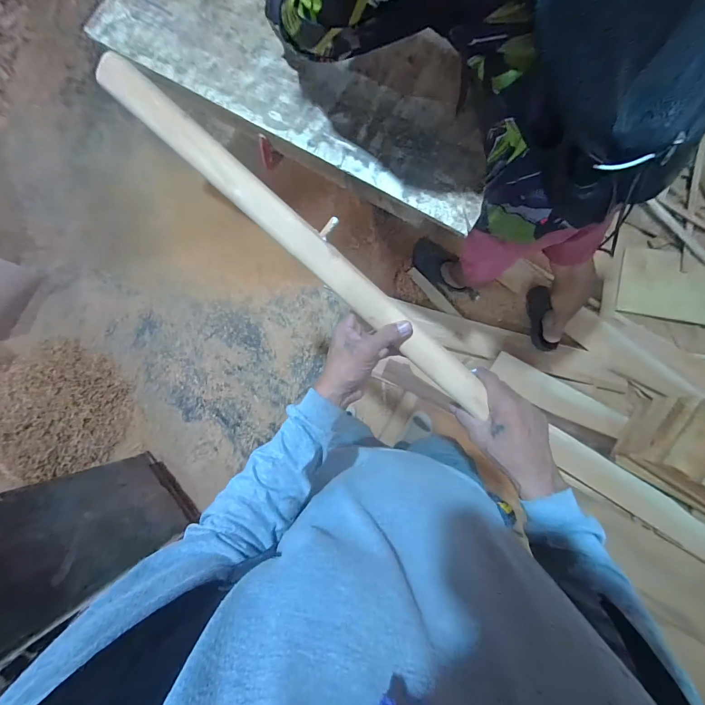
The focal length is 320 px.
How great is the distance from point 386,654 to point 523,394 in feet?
4.12

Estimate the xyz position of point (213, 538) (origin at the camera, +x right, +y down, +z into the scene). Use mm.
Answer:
(-136, 183, 317)

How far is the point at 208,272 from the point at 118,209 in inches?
20.94

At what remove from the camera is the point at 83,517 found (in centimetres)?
89.3

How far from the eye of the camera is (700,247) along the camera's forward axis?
47.44 inches

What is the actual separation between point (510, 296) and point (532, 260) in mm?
152

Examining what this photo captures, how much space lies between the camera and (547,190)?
52.3 cm

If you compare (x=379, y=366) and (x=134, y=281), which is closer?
(x=379, y=366)

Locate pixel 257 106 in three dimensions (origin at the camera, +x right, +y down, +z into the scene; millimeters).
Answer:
(-211, -544, 715)

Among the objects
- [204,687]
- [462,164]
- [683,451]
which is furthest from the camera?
[683,451]

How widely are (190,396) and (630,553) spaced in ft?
6.08

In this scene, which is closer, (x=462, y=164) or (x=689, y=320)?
(x=462, y=164)

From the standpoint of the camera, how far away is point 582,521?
343 millimetres

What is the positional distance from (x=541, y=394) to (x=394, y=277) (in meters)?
0.73

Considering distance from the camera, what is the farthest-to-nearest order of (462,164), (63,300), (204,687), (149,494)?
(63,300) > (149,494) > (462,164) > (204,687)

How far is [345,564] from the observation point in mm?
215

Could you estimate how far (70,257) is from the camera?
1.51 m

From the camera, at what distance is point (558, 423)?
1235mm

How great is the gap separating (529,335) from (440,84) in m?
0.91

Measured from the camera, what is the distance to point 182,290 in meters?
1.45

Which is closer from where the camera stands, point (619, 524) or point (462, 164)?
point (462, 164)

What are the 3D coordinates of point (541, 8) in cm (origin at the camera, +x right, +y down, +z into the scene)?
(20.9, -38.1, 35.8)

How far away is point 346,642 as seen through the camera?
0.548 ft
